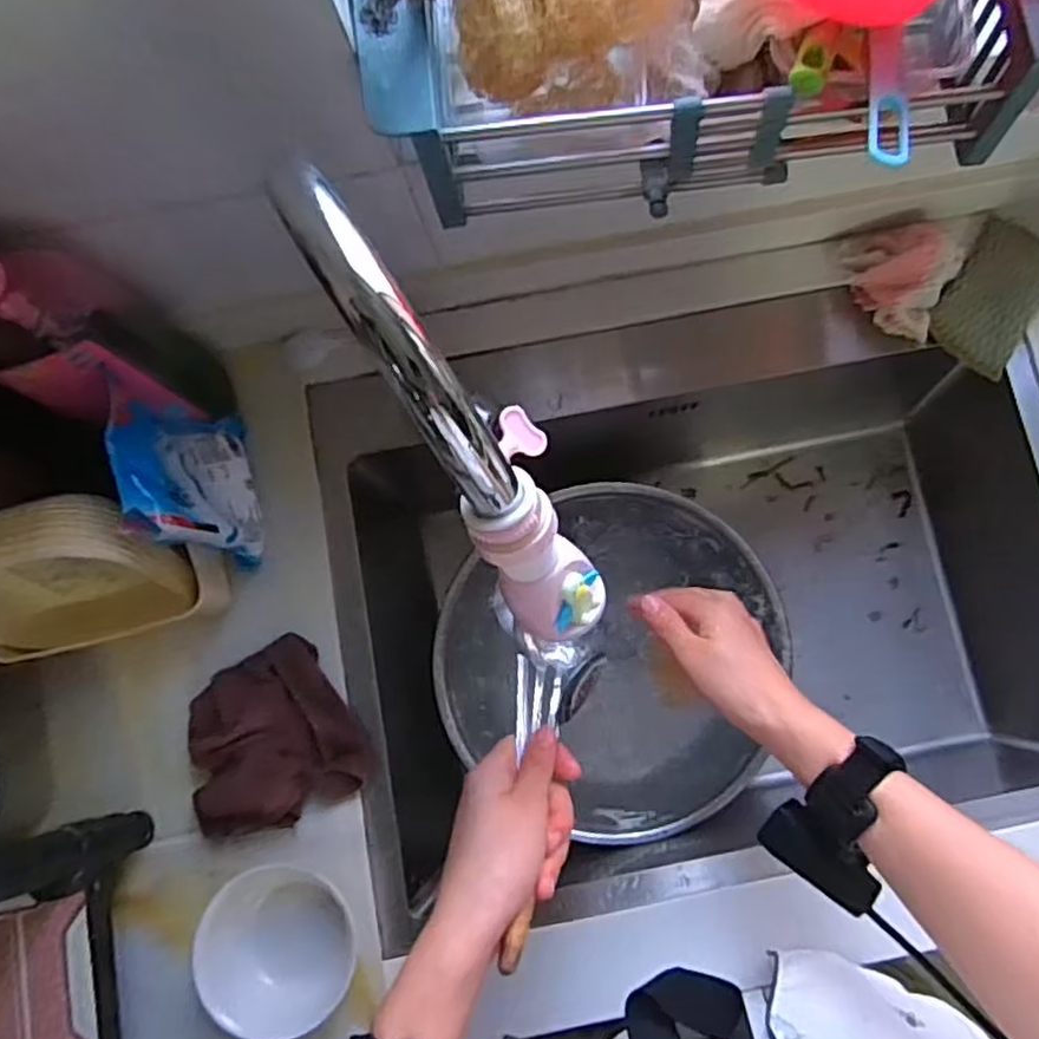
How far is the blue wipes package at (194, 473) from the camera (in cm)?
55.3
